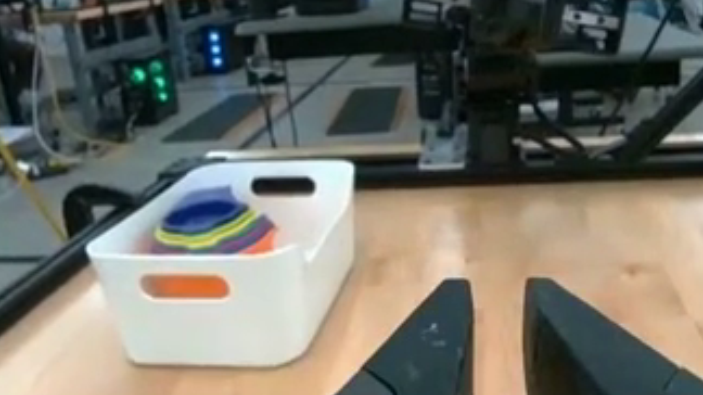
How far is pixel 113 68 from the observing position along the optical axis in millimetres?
5016

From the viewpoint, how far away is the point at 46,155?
170.16 inches

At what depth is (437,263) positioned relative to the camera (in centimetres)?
56.9

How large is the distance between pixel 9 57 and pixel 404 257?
4.655 metres

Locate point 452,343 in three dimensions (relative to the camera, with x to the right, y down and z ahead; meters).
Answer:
(0.012, 0.017, 0.081)

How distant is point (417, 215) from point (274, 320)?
27.0cm

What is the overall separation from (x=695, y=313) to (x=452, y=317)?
424 millimetres

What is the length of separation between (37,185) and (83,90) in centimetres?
104.1

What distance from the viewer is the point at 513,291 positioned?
509 millimetres

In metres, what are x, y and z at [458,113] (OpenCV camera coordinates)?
(0.125, -0.096, 0.800)

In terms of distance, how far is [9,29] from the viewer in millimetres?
4599

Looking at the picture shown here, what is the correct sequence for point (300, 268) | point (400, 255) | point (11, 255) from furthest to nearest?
point (11, 255), point (400, 255), point (300, 268)

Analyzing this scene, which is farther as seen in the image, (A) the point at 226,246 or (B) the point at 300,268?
(A) the point at 226,246

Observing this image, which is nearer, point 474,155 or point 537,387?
point 537,387

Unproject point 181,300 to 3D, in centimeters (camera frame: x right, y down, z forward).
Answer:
(-10.2, 6.3, 44.2)

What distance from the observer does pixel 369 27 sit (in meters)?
1.130

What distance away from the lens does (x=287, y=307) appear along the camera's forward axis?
0.438m

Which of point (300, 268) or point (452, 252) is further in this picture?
point (452, 252)

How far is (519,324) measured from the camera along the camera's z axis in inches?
18.26

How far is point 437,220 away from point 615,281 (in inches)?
7.91

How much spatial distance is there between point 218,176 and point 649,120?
0.433 m

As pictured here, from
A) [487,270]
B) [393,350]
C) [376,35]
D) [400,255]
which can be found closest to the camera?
[393,350]

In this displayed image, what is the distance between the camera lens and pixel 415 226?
0.653 meters
